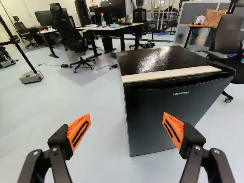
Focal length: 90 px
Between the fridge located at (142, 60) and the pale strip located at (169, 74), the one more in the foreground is the pale strip.
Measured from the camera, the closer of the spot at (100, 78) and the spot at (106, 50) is the spot at (100, 78).
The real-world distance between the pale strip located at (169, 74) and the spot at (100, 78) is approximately 1.69 meters.
